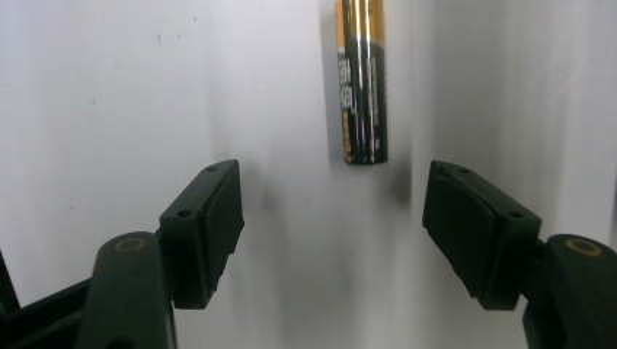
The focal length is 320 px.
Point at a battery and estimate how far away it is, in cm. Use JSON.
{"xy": [358, 39], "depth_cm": 9.0}
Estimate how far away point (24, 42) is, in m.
0.098
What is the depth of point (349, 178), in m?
0.111
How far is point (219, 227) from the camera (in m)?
0.075
